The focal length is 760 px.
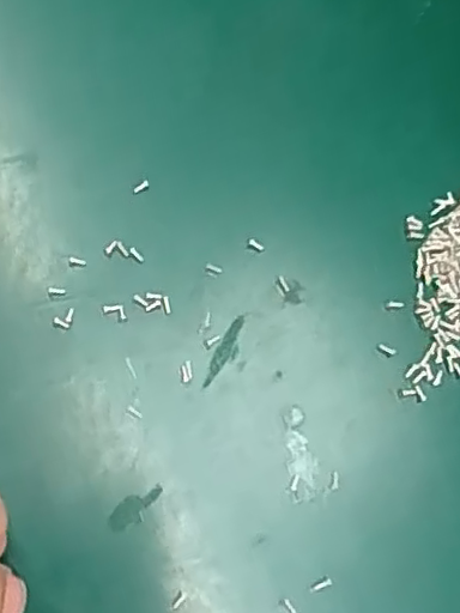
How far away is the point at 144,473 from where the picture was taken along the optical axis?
0.613 ft

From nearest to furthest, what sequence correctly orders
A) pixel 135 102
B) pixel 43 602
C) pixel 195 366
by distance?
pixel 43 602, pixel 195 366, pixel 135 102

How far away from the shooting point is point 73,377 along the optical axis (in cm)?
19.0

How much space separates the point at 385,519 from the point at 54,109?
14.2 cm

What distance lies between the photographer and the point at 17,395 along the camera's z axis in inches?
7.29

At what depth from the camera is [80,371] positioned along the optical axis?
0.625 ft

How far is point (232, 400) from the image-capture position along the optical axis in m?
0.195

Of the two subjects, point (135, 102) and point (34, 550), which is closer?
point (34, 550)

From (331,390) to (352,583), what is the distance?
4.7 cm

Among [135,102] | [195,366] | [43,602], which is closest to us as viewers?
[43,602]

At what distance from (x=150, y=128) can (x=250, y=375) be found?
77 mm

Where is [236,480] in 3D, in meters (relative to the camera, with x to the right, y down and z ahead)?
(0.001, 0.044, 0.190)

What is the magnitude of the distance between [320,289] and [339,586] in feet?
0.247

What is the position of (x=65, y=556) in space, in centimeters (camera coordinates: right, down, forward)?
(-4.0, 6.0, 17.7)

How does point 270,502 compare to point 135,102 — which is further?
point 135,102

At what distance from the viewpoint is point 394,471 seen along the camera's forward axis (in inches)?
7.75

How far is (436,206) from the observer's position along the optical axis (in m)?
0.218

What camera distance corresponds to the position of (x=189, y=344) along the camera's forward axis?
0.197 metres

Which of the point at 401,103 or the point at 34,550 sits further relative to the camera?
the point at 401,103

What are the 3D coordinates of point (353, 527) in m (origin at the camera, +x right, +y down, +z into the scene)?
(0.030, 0.055, 0.191)

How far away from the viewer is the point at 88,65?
22.2 centimetres

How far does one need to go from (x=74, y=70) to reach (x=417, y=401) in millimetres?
133
